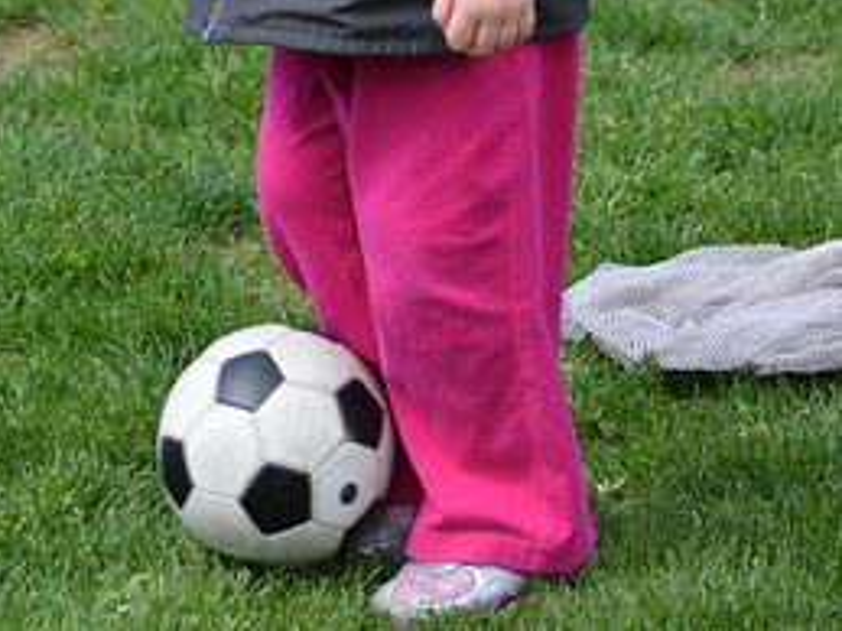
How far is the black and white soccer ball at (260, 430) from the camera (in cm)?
700.0
